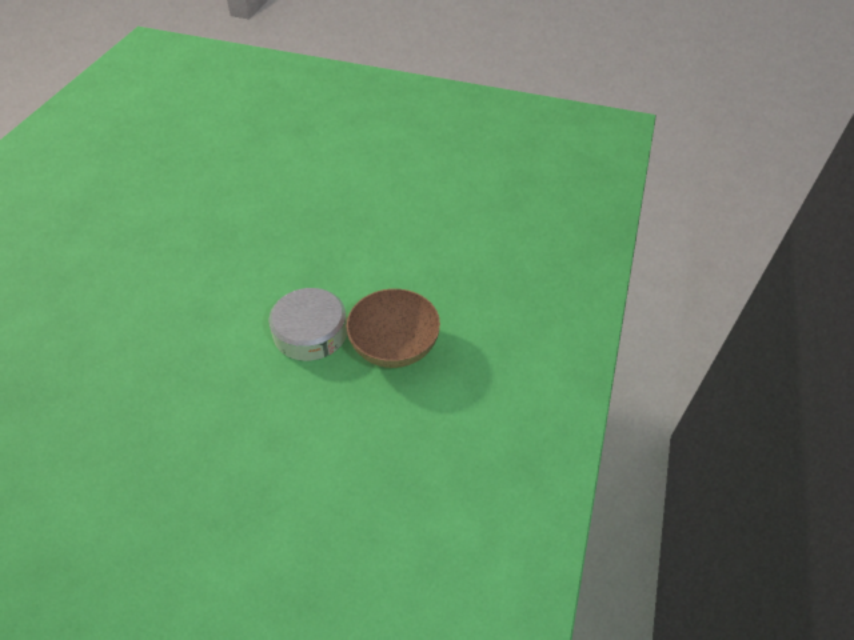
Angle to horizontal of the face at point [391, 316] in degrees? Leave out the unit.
43
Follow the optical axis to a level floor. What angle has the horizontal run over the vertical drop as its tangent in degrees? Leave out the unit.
40
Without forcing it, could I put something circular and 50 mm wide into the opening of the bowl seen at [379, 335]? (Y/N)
Y.
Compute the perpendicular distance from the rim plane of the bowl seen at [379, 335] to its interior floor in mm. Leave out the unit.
40
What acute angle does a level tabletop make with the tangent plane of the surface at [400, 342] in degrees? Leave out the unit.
0
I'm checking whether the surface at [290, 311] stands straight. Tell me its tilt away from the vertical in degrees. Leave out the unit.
90
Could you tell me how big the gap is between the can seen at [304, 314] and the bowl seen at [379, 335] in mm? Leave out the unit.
7
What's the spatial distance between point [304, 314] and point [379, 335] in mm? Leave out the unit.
87
